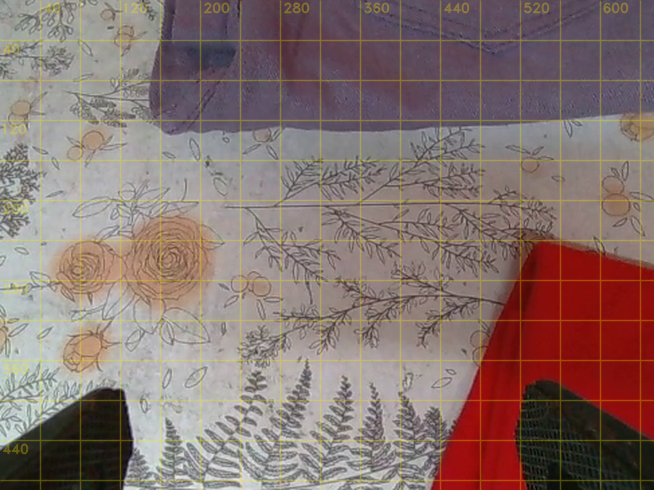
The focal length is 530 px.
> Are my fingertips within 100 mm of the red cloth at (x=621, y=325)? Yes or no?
No.
